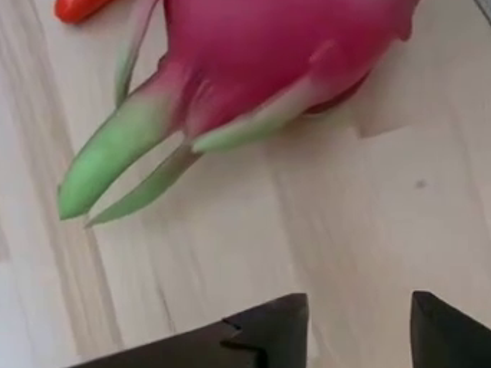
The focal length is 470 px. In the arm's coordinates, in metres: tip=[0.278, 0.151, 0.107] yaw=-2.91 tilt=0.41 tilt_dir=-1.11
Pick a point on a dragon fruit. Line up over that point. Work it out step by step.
Dragon fruit: at (269, 48)
Spot straight below the gripper: (359, 283)
Gap right in the image ≈ -0.028 m
Gap up in the image ≈ 0.082 m
Image right, in the arm's axes = (cos(yaw), sin(yaw)) = (cos(-2.91), sin(-2.91)) = (-0.973, -0.230)
Image up, in the arm's axes = (-sin(yaw), cos(yaw)) = (0.230, -0.973)
Move = gap right · image right + gap up · image up = -0.028 · (-0.973, -0.230) + 0.082 · (0.230, -0.973) = (0.046, -0.073) m
Target = tip + move = (0.278, 0.151) + (0.046, -0.073) = (0.324, 0.078) m
Distance to move = √(0.046² + (-0.073)²) = 0.086 m
Already lined up (within 0.02 m)? 0.086 ≥ 0.02, so no
